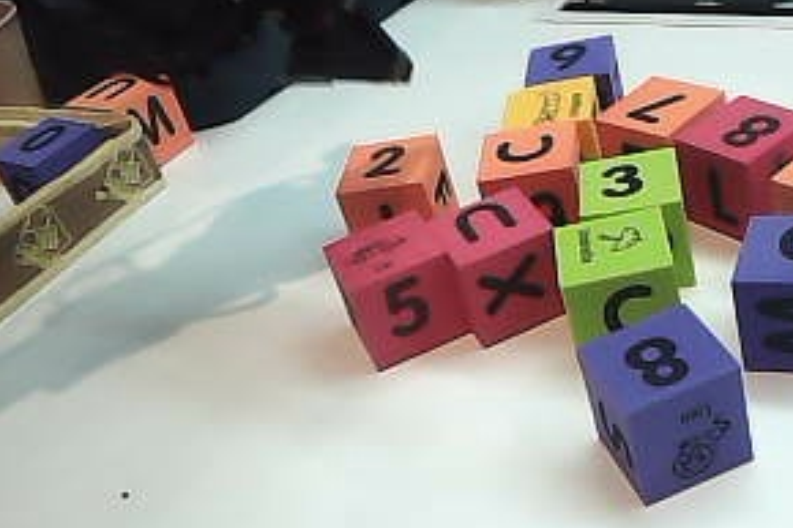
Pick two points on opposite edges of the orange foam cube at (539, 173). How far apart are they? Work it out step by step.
Physical size ≈ 5.0 cm
Edges: (479, 173), (575, 173)
Apparent size = 575 − 479 = 96 px
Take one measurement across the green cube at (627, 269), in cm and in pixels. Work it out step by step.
Physical size ≈ 5.1 cm
Edges: (560, 286), (672, 258)
Apparent size = √((672 − 560)² + (286 − 258)²) = 115 px
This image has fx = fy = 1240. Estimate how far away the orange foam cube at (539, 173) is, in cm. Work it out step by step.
Distance = focal length × physical size / apparent size = 1240 × 5.0 / 96 = 64.6 cm
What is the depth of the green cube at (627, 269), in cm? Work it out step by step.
Distance = focal length × physical size / apparent size = 1240 × 5.1 / 115 = 55.0 cm
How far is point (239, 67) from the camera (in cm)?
86.9
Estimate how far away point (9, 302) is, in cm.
73.9
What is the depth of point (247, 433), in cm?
59.7
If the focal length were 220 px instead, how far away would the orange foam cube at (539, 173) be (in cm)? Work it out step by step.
Distance = focal length × physical size / apparent size = 220 × 5.0 / 96 = 11.5 cm
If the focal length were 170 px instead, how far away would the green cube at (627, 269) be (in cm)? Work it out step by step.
Distance = focal length × physical size / apparent size = 170 × 5.1 / 115 = 7.5 cm
